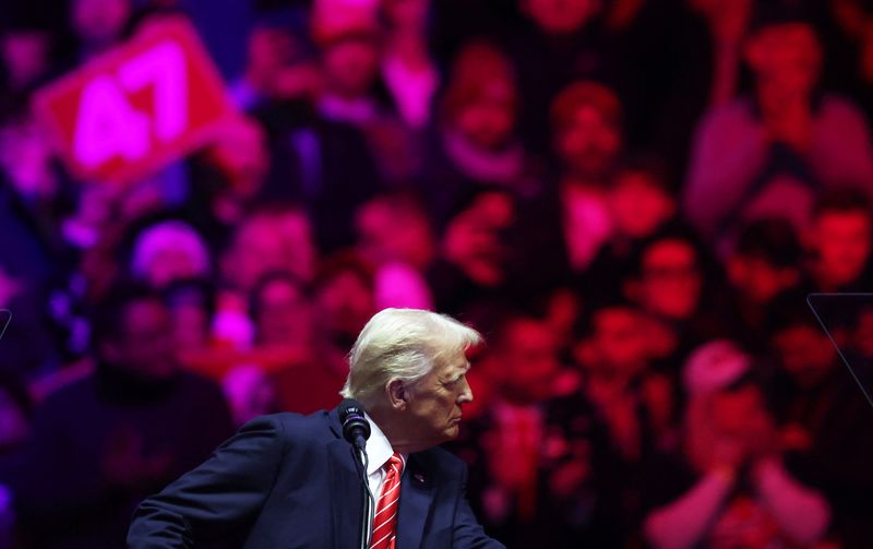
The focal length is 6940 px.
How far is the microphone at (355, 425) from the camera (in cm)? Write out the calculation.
Edge pixels: (350, 399), (360, 450)
Real size across the view ≈ 12.1 cm
Size in pixels = sqrt((360 - 350)^2 + (450 - 399)^2) = 52 px
Depth = focal length * real size / size in pixels = 6940 * 12.1 / 52 = 1614.9 cm
